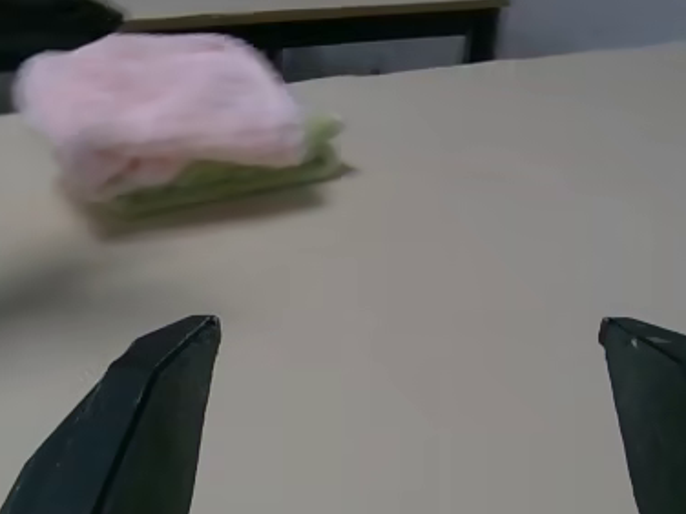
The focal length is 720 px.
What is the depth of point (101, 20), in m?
0.32
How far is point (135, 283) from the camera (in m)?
0.39
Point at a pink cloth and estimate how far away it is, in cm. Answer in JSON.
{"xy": [128, 106], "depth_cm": 43.4}
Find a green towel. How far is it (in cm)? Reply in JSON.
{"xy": [205, 181], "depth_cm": 48.6}
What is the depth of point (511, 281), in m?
0.40
